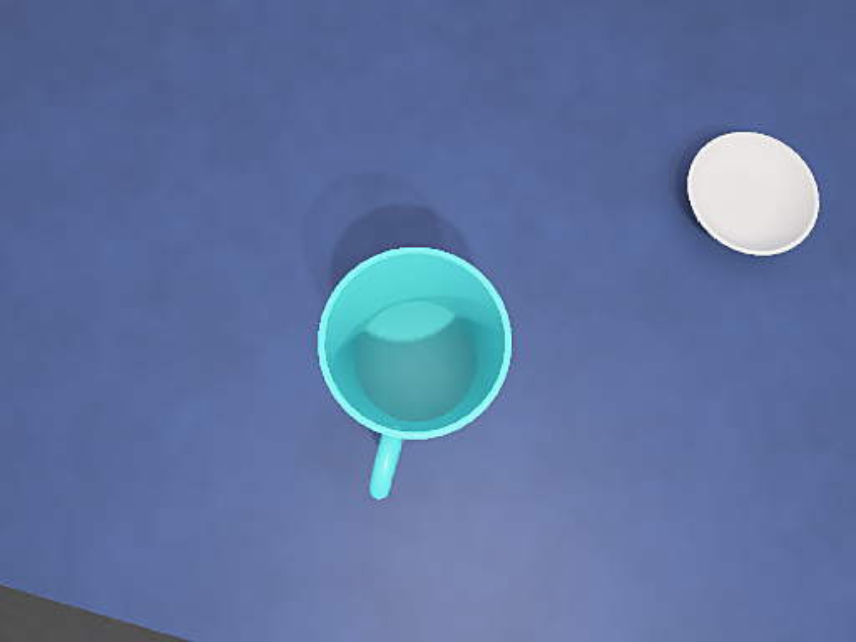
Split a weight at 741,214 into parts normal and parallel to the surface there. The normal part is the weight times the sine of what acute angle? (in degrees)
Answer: approximately 90°
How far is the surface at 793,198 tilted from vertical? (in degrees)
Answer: approximately 47°
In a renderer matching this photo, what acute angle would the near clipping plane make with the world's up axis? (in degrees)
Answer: approximately 80°
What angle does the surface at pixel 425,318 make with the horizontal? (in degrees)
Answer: approximately 0°
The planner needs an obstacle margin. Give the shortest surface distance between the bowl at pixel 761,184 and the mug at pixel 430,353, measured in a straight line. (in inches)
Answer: approximately 7.0 inches
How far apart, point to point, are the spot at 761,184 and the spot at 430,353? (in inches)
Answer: approximately 11.2 inches
